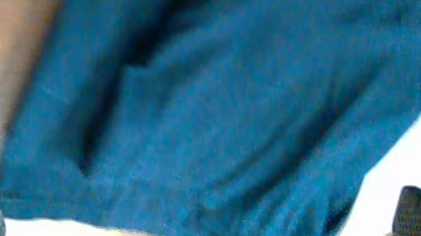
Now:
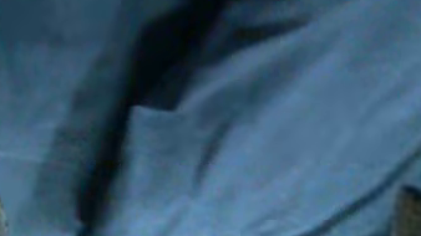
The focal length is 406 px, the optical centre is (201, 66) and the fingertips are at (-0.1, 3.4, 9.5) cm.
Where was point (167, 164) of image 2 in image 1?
[140, 106]
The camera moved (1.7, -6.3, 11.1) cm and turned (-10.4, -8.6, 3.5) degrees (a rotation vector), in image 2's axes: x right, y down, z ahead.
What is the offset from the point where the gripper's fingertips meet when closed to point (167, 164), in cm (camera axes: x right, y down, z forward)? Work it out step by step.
Same point in image 1: (140, 106)
Lens distortion: small
With the camera's turn undone = (140, 106) rotated by (10.4, 8.6, -3.5) degrees = (202, 34)
Disparity in y = 34 - 164 = -130 px
Pixels from centre = 34 - 66 = -32 px
Depth = (focal length × move down - pixels from centre × move ahead) / disparity = (406 × (-6.3) - (-32) × 11.1) / (-130) = (-2557.8 - (-355.2)) / (-130) = -2202.6 / (-130) = 16.9 cm
Right of the camera = (x - centre x) × depth / focal length = (167 - 201) × 16.9 / 406 = -1.4 cm
Down from the camera = (y - centre y) × depth / focal length = (164 - 66) × 16.9 / 406 = 4.1 cm
From the fingertips = (right, down, depth) - fingertips = (-1.4, 4.1, 16.9) - (-0.1, 3.4, 9.5) = (-1.3, 0.7, 7.4) cm
Would closing now pinch that exact spot? no
